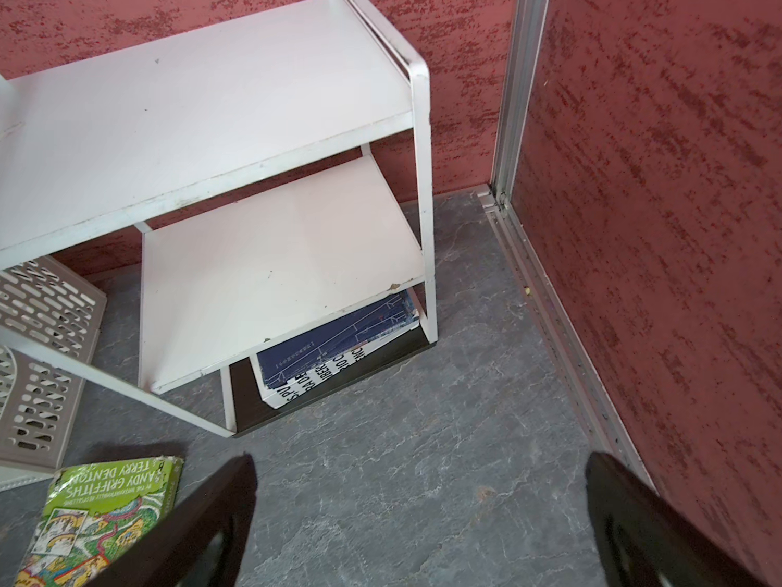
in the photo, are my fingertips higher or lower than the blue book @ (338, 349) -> lower
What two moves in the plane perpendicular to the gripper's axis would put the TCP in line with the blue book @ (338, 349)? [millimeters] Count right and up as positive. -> -99, -184
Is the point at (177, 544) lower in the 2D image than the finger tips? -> yes
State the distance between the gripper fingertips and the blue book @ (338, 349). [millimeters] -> 358
